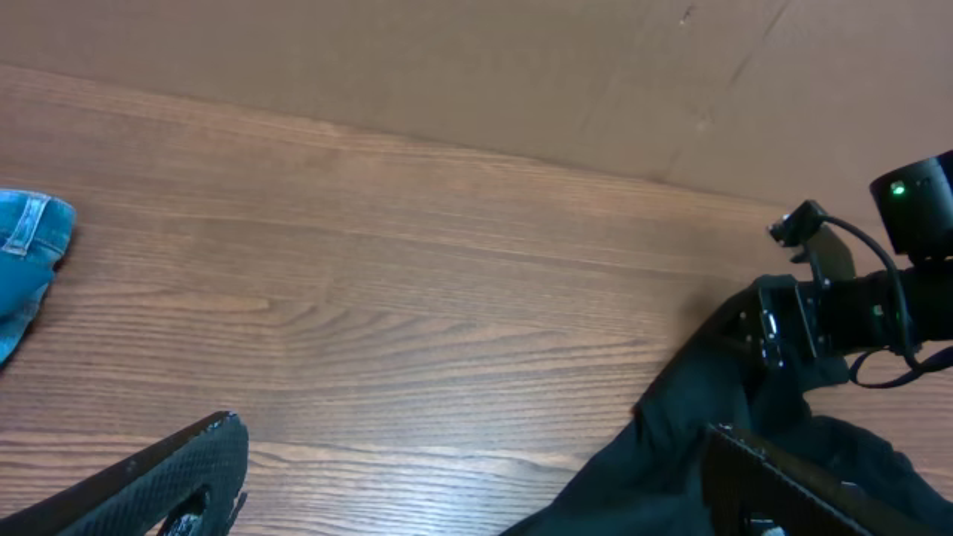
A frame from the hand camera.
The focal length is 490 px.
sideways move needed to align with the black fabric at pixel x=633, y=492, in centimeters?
12.8 to the right
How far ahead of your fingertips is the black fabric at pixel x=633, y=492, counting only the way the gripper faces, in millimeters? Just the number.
204
